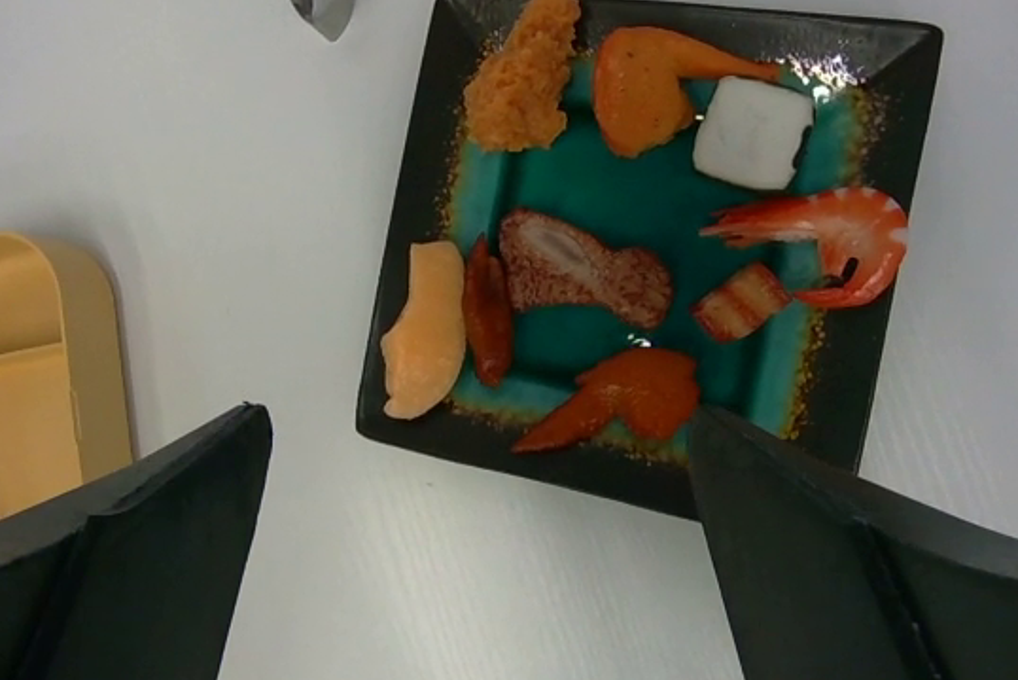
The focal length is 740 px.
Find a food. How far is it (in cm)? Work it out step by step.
Location: (559, 266)
Opposite edges: (502, 256), (670, 281)
Size in the image = √((670 - 502)² + (281 - 256)²) = 170 px
Actual size ≈ 7.3 cm
Depth = focal length · actual size / size in the image = 740 · 7.3 / 170 = 31.8 cm
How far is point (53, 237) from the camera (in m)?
0.399
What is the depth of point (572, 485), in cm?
30.7
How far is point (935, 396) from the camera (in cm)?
30.0
